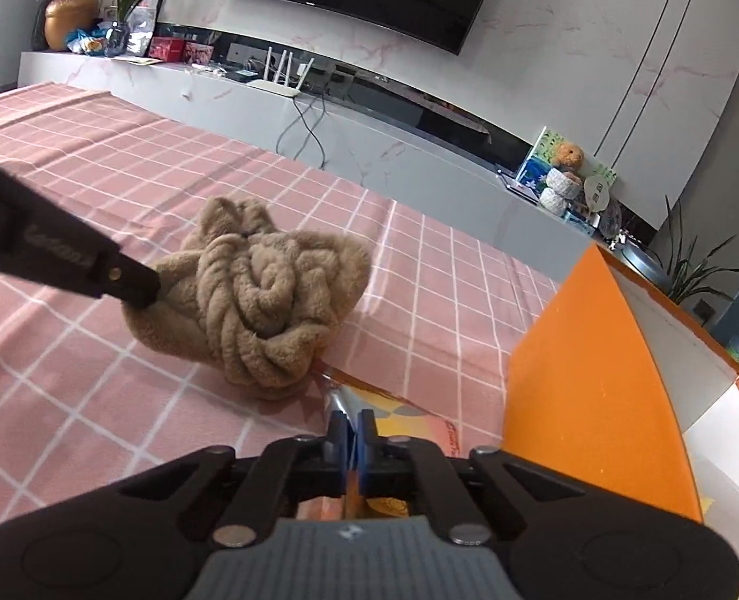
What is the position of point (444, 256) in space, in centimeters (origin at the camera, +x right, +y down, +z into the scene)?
(7.8, -4.5, 41.2)

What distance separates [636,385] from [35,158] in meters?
0.520

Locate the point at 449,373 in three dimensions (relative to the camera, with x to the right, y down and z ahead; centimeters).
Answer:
(5.4, 4.9, 26.3)

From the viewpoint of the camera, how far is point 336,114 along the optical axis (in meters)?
1.334

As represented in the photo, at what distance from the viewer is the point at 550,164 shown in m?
1.437

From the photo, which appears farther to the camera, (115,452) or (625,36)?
(625,36)

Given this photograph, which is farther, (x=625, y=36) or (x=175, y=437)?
(x=625, y=36)

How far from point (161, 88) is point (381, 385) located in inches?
67.26

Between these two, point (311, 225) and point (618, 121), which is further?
point (618, 121)

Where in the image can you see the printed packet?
(403, 414)

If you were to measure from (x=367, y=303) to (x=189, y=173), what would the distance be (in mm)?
237

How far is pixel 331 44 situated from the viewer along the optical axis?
4.633ft

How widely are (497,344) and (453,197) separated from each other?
1.191 metres

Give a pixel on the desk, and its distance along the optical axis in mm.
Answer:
(66, 382), 152 mm

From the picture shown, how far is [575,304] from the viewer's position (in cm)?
22.4

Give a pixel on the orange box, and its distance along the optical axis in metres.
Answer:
(590, 393), 0.159 metres

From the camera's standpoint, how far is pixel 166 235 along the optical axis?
0.879 feet

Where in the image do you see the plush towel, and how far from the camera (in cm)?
(264, 307), 17.7 cm

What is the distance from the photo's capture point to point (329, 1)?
123.4 centimetres

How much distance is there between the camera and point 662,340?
0.827 feet

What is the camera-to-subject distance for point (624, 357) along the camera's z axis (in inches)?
5.74
